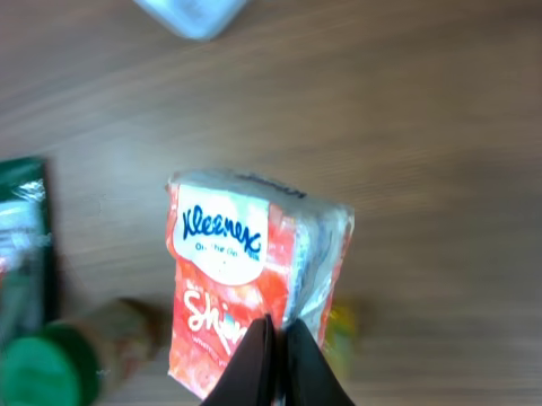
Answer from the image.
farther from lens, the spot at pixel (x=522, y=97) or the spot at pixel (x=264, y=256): spot at pixel (x=522, y=97)
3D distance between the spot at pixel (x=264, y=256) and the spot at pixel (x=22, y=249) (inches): 12.5
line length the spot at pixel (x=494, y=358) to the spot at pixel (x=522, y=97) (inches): 6.6
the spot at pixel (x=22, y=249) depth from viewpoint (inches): 12.8
